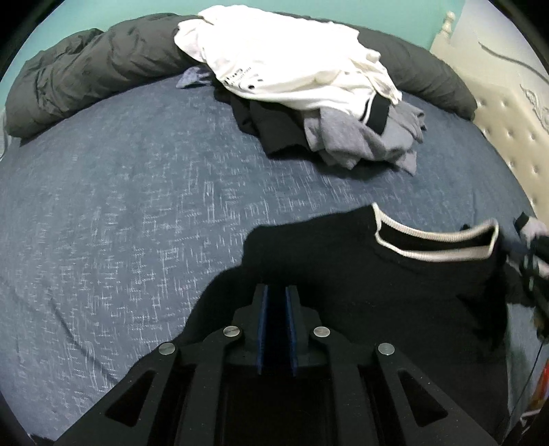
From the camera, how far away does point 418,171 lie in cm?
31.1

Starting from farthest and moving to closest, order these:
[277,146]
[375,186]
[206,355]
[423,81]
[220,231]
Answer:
[423,81], [375,186], [277,146], [220,231], [206,355]

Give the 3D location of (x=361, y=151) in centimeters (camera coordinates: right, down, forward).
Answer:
(9.6, -9.1, 20.7)

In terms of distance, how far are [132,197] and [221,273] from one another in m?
0.14

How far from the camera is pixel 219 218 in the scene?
20.1cm

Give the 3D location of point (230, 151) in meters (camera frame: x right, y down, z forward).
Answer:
(-0.055, -0.102, 0.246)

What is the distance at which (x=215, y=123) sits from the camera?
27.3 centimetres

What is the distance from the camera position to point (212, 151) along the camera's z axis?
0.794 ft

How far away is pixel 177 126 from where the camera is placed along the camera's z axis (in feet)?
0.85

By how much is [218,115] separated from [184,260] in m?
0.23

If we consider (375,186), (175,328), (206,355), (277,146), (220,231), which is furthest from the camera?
(375,186)

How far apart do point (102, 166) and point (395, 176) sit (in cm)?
43.8

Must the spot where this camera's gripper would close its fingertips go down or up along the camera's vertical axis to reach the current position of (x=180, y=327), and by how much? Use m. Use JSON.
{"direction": "down", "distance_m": 0.042}

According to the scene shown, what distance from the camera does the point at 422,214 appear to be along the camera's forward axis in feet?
0.85

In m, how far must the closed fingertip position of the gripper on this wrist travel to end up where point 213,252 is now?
0.08

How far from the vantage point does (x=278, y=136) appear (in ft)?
0.77

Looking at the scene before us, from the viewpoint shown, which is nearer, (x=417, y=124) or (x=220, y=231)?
(x=220, y=231)

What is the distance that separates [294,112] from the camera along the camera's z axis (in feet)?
0.80

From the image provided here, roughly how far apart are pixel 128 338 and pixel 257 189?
7.76 inches

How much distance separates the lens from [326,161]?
0.856 feet

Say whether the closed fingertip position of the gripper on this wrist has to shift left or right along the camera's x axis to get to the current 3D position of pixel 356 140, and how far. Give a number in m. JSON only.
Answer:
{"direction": "right", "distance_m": 0.087}

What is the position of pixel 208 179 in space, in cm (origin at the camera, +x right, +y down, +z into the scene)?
(-7.3, -6.0, 22.0)

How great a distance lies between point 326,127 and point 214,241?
6.29 inches

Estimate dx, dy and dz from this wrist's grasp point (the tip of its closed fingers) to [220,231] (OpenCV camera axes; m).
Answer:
(-0.051, -0.037, 0.064)

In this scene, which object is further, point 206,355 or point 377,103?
point 377,103

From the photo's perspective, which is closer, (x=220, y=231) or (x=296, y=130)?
(x=220, y=231)

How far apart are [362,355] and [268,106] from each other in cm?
27.8
